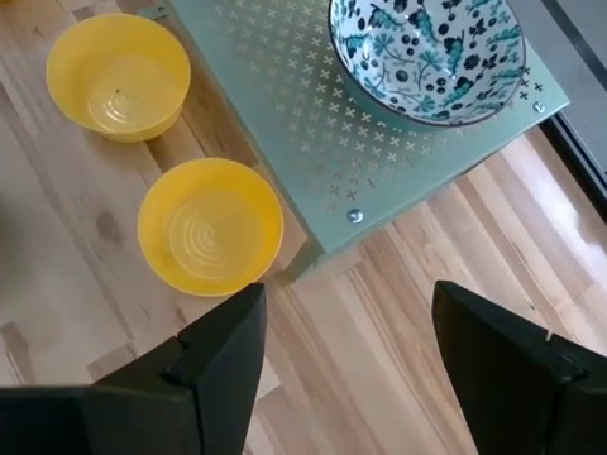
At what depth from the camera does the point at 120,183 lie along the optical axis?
0.391 m

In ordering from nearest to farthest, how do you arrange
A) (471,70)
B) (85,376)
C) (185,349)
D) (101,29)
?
1. (185,349)
2. (471,70)
3. (85,376)
4. (101,29)

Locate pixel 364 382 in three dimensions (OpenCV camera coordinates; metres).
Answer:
(0.058, 0.146, 0.382)

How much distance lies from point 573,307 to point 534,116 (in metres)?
0.250

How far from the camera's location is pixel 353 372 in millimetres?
383

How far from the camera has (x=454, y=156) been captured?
278 mm

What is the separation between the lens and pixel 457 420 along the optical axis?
0.387m

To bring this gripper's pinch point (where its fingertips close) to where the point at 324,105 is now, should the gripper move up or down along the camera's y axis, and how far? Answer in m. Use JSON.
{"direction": "up", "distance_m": 0.099}

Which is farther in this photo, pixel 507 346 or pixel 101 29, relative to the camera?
pixel 101 29

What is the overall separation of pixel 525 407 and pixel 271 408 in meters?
0.334

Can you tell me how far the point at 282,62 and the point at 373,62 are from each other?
6.1 centimetres

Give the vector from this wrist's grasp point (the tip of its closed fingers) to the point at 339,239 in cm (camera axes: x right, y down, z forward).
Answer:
(0.8, -1.1, 14.2)

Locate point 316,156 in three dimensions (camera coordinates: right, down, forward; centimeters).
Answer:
(0.9, -4.5, 26.0)

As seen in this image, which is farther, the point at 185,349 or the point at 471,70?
the point at 471,70

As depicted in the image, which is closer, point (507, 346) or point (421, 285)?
point (507, 346)

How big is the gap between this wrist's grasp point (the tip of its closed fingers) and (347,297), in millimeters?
296

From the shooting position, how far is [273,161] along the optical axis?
0.255 m

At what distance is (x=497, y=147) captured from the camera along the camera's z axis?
11.30 inches

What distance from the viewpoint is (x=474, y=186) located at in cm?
45.0

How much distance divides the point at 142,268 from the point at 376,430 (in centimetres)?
26.2

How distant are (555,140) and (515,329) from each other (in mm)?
495

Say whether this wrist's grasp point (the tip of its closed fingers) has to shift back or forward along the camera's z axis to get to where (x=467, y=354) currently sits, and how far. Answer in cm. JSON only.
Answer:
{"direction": "back", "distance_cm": 2.4}

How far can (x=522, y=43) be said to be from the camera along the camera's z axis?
0.235 m

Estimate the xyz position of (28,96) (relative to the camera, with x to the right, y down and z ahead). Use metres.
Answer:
(-0.264, -0.126, 0.397)

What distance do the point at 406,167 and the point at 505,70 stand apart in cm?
8.1

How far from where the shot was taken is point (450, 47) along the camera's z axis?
10.68 inches

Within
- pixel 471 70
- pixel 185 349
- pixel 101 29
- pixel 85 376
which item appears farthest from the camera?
pixel 101 29
